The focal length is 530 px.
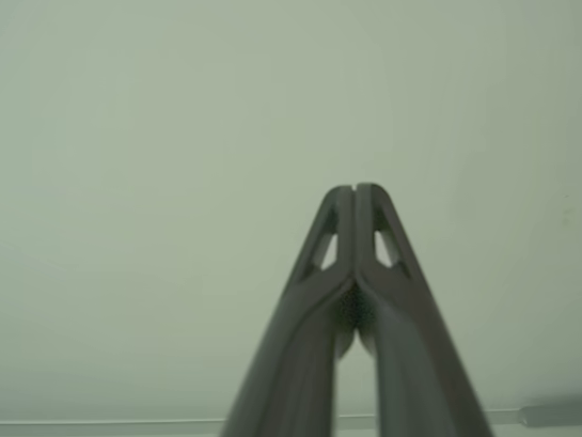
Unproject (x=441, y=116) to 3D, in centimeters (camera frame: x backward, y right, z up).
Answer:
(-62.4, 18.4, 12.4)

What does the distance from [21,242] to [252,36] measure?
0.45 meters

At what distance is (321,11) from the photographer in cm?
56.2

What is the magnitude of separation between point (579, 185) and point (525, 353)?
0.31 m

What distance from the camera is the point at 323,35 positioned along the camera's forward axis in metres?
0.58

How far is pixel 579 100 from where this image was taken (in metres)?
0.60

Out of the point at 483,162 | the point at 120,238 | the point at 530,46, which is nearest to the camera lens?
the point at 530,46

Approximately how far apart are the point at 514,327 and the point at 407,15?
519 mm

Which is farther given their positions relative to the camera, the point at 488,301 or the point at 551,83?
the point at 488,301

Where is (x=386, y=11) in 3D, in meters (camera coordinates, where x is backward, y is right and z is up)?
(-0.556, 0.105, 0.229)

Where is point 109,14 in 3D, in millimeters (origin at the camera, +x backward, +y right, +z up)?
(-583, -202, 227)

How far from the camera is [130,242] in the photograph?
759 millimetres

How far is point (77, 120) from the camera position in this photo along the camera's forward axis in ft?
2.17

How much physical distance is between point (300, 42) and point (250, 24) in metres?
0.06

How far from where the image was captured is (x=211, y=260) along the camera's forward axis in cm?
76.9

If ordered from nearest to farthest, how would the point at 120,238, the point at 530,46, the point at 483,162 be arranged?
the point at 530,46 < the point at 483,162 < the point at 120,238

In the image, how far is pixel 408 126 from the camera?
2.079ft

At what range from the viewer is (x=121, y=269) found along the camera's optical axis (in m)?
0.79

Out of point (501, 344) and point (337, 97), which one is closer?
point (337, 97)

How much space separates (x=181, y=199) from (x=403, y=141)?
11.84 inches

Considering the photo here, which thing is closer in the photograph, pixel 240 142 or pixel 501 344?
pixel 240 142

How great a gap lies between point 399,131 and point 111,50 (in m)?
0.35

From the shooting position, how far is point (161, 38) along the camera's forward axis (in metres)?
0.59
